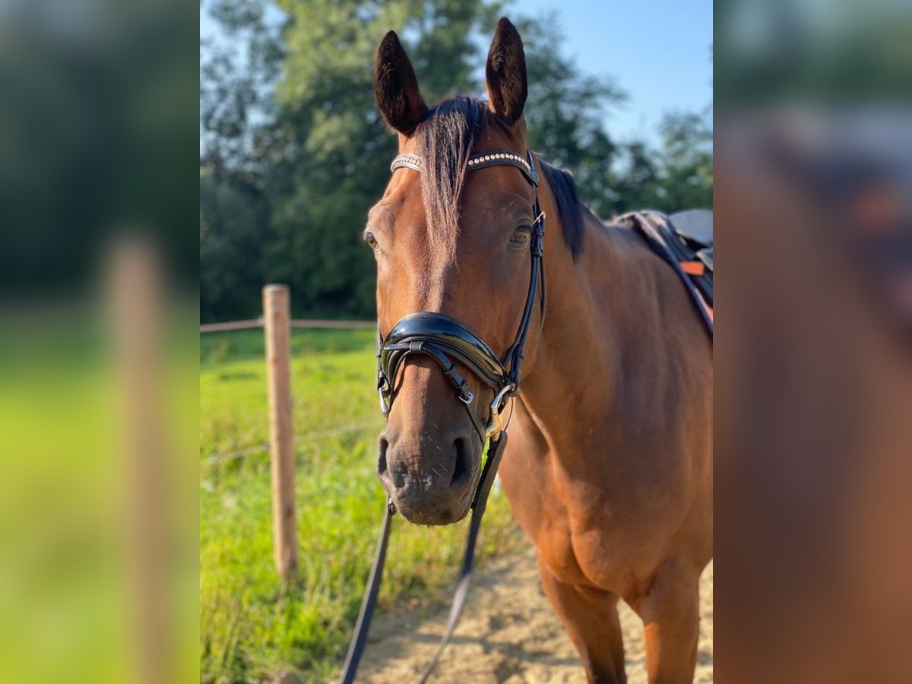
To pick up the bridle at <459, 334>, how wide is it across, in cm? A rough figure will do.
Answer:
20 cm
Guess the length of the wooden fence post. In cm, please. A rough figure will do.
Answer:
106 cm
